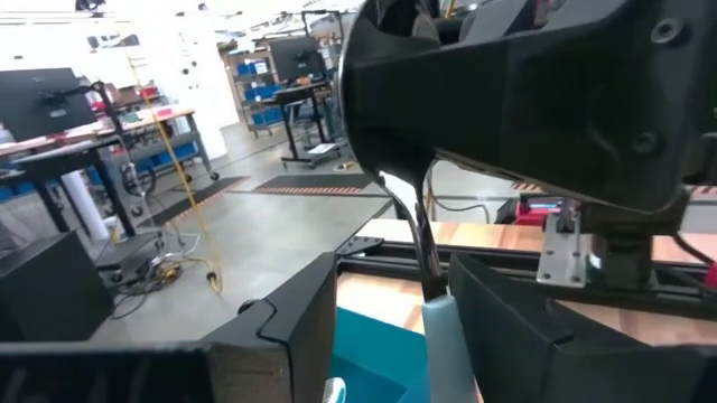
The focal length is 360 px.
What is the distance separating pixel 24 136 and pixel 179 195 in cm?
213.2

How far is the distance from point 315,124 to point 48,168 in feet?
10.31

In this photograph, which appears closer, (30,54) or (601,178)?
(601,178)

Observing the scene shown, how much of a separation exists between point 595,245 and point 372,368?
28.0 centimetres

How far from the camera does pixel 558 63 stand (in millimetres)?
85

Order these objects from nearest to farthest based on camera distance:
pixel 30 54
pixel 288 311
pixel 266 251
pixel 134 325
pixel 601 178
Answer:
pixel 288 311 → pixel 601 178 → pixel 134 325 → pixel 266 251 → pixel 30 54

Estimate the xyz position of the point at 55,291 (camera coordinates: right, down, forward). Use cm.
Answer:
(-161.6, 45.8, 189.3)

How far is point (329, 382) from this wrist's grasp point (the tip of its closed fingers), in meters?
0.28

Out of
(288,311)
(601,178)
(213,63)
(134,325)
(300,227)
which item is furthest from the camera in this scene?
(213,63)

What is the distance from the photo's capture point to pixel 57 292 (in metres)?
1.90

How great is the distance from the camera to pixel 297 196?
365.2 centimetres

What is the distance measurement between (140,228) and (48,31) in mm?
2794

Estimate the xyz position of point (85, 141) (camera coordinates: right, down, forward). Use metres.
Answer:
(-2.200, -0.504, 2.861)

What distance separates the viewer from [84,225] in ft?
10.06

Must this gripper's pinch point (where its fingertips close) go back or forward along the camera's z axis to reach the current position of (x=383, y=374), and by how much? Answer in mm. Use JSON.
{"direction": "forward", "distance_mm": 256}

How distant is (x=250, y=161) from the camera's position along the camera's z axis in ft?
17.57

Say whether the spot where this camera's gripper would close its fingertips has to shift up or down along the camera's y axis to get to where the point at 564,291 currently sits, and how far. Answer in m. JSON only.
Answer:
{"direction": "down", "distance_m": 0.080}

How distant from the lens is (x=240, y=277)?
7.898 ft

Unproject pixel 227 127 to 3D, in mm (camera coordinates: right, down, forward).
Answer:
(-2196, -1278, 5942)

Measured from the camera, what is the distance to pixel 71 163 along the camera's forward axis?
2.64 m

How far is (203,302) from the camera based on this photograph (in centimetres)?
219.8

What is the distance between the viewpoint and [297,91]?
13.502 ft

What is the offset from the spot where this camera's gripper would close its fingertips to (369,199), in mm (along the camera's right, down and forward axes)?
(55, -63, 3090)

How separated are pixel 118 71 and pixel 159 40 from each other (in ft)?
2.34

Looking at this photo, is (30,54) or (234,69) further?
(234,69)

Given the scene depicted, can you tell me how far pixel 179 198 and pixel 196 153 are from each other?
2.608 ft
